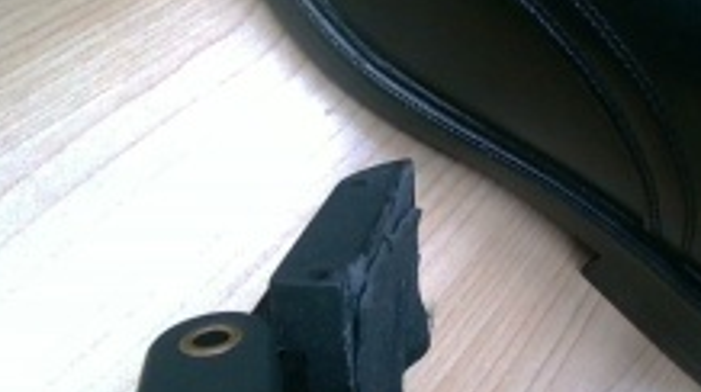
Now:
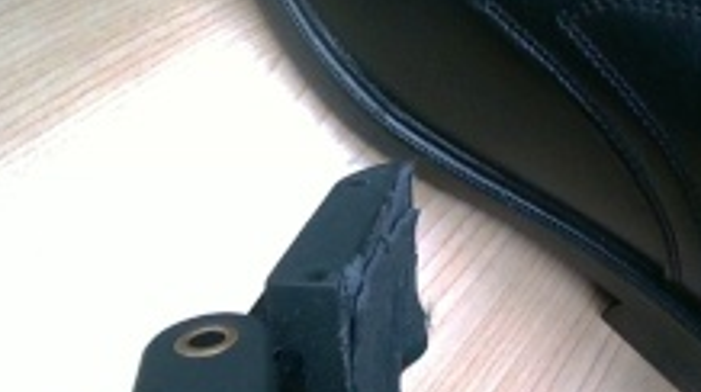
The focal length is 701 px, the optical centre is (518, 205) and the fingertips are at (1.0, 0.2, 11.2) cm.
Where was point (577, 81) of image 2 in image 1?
[558, 24]
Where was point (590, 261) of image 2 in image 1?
[569, 214]
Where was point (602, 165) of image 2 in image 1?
[583, 111]
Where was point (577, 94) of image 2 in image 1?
[558, 37]
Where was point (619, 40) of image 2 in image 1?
out of view
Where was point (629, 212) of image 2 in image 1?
[609, 161]
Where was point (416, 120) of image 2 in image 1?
[395, 68]
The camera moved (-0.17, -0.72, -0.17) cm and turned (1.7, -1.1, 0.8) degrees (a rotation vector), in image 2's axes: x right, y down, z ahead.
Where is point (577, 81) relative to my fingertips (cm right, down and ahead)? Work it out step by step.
In image 1: (558, 24)
Lens distortion: small
With the camera's turn undone = (558, 24) rotated by (-1.7, 1.1, -0.8) degrees = (569, 45)
Parallax in y = 45 - 81 = -36 px
Pixels from centre = 45 - 205 = -160 px
Depth = (focal length × move down - pixels from centre × move ahead) / parallax = (701 × (-0.72) - (-160) × (-0.17)) / (-36) = (-504.72 - 27.2) / (-36) = -531.92 / (-36) = 14.8 cm
Right of the camera = (x - centre x) × depth / focal length = (577 - 518) × 14.8 / 701 = 1.2 cm
Down from the camera = (y - centre y) × depth / focal length = (81 - 205) × 14.8 / 701 = -2.6 cm
Offset = (right, down, depth) - fingertips = (1.2, -2.6, 14.8) - (1.0, 0.2, 11.2) = (0.2, -2.8, 3.6) cm
Between the fingers? no
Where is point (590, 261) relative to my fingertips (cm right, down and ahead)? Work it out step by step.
In image 1: (569, 214)
Lens distortion: small
With the camera's turn undone = (569, 214) rotated by (-1.7, 1.1, -0.8) degrees = (583, 234)
Parallax in y = 234 - 261 = -27 px
Pixels from centre = 234 - 205 = 29 px
Depth = (focal length × move down - pixels from centre × move ahead) / parallax = (701 × (-0.72) - 29 × (-0.17)) / (-27) = (-504.72 - (-4.93)) / (-27) = -499.79 / (-27) = 18.5 cm
Right of the camera = (x - centre x) × depth / focal length = (590 - 518) × 18.5 / 701 = 1.9 cm
Down from the camera = (y - centre y) × depth / focal length = (261 - 205) × 18.5 / 701 = 1.5 cm
Offset = (right, down, depth) - fingertips = (1.9, 1.5, 18.5) - (1.0, 0.2, 11.2) = (0.9, 1.3, 7.3) cm
Between the fingers? no
